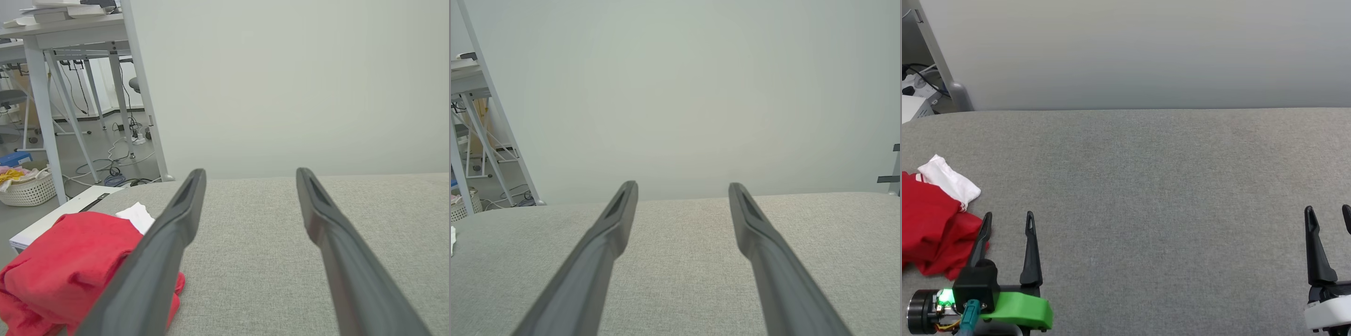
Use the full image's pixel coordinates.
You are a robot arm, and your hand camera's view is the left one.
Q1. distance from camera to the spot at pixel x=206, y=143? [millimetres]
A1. It's about 732 mm away.

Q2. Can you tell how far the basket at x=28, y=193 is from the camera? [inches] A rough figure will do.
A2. About 46 in from the camera.

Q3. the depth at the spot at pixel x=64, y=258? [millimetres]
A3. About 213 mm.

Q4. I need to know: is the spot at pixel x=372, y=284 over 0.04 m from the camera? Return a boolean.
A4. true

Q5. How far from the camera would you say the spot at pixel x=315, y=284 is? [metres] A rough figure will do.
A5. Looks like 0.25 m.

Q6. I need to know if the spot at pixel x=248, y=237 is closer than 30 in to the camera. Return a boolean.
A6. true

